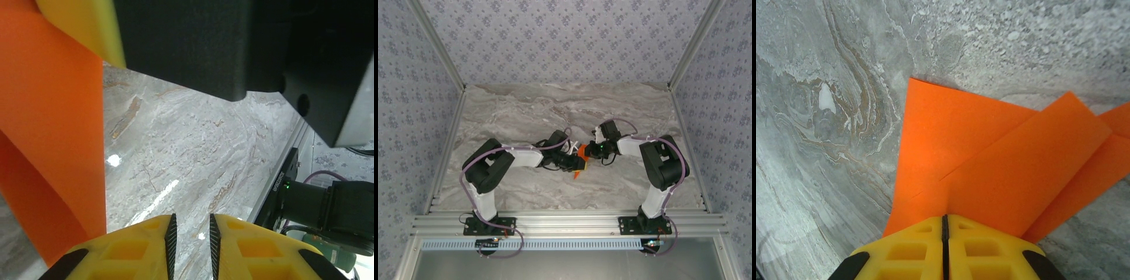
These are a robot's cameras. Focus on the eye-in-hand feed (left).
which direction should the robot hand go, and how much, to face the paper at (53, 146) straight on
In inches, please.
Move 2.0in left and 1.3in up to align with the paper at (53, 146).
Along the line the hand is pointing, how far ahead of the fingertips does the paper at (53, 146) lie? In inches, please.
Still 0.2in.
